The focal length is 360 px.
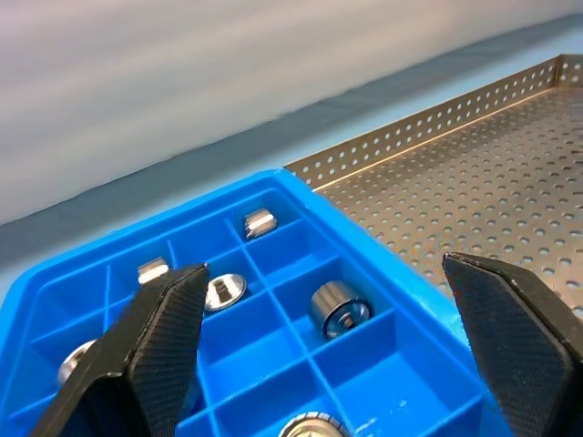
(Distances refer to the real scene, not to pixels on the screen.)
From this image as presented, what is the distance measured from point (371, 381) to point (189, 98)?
490 mm

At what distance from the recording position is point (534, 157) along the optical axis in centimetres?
37.6

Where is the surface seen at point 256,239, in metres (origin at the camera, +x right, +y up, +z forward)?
(-0.027, -0.014, 0.275)

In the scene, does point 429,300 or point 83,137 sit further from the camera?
point 83,137

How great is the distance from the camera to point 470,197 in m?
0.339

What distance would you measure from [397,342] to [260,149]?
407 mm

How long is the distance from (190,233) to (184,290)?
8.89 inches

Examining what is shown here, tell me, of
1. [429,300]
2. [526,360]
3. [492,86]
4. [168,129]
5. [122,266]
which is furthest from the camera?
[168,129]

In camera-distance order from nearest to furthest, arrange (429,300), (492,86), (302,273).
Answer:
(429,300), (302,273), (492,86)

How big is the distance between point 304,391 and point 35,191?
1.723ft

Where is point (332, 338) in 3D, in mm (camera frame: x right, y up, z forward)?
(24, -72, 221)

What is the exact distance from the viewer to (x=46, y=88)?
467mm

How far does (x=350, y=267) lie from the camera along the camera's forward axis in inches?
9.14

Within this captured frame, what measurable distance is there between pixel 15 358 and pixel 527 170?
446mm

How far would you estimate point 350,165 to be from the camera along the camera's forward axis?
0.421 metres

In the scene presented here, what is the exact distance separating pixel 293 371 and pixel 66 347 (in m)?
0.163

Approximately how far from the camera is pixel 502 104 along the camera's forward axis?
0.474 meters

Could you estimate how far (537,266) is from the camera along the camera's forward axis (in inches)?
10.11

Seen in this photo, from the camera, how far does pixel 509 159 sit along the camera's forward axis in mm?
383

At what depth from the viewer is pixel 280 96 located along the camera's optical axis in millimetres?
607

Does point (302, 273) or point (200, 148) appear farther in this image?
point (200, 148)

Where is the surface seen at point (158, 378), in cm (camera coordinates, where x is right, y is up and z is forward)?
(-2.6, -3.0, 6.8)

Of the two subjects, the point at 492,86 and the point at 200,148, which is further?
the point at 200,148
